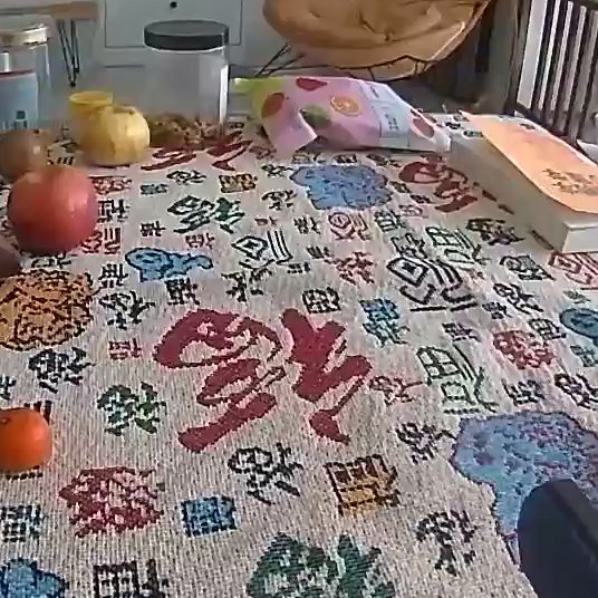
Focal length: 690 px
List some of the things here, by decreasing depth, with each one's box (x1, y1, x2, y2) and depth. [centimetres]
- pink plastic bag: [235, 75, 450, 156]; 65.0 cm
- clear jar: [144, 19, 229, 125]; 64.5 cm
- yellow fruit: [79, 105, 151, 167]; 61.3 cm
- red apple: [7, 164, 98, 254]; 46.7 cm

